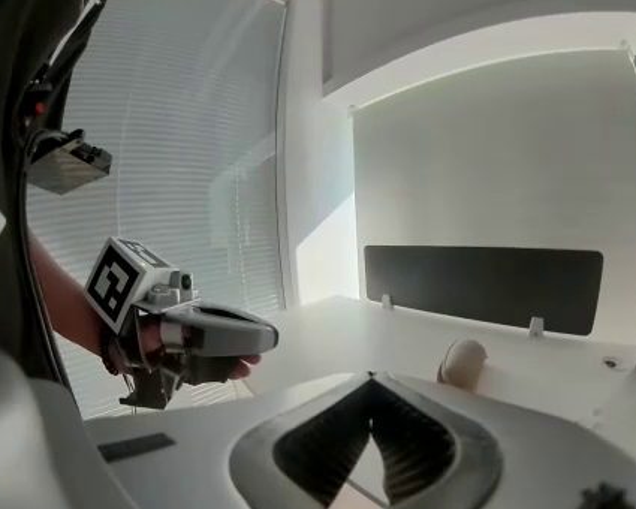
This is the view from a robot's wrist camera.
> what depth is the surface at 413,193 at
Looks like 34.1 in.
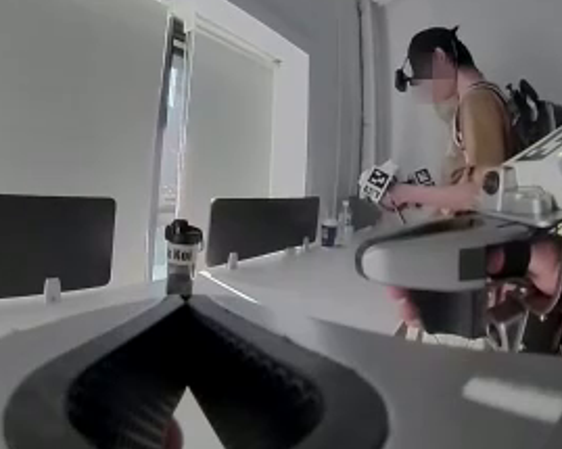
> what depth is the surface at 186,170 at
Looks like 46.8 in.
